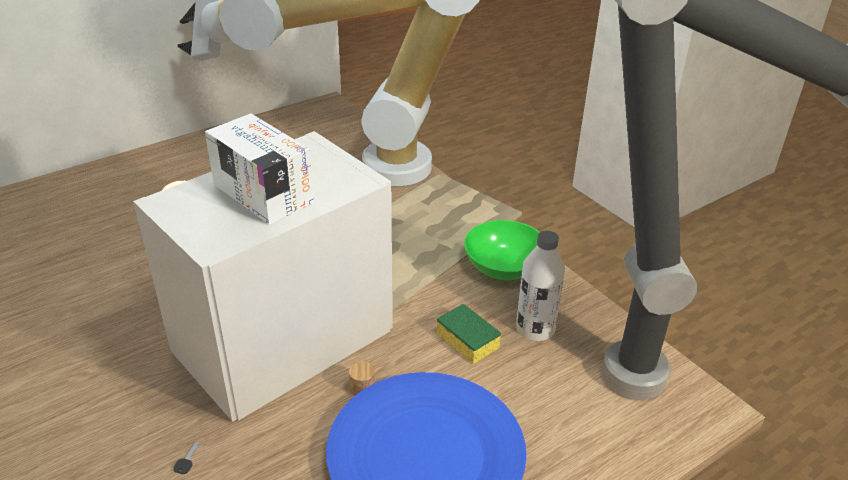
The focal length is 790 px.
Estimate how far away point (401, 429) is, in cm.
106.6
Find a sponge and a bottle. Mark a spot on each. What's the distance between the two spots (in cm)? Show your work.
Sponge: at (468, 333), depth ≈ 117.4 cm
Bottle: at (541, 289), depth ≈ 114.9 cm
Offset across the image ≈ 12.4 cm
Depth offset = 117.4 - 114.9 = 2.5 cm
Total distance = sqrt(offset across the image^2 + depth offset^2) = sqrt(12.4^2 + 2.5^2) = 12.6 cm
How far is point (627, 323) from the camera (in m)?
1.09
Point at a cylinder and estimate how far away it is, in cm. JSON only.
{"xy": [361, 376], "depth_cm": 109.9}
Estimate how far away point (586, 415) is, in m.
1.09
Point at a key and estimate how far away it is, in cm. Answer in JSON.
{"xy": [185, 462], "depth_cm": 101.8}
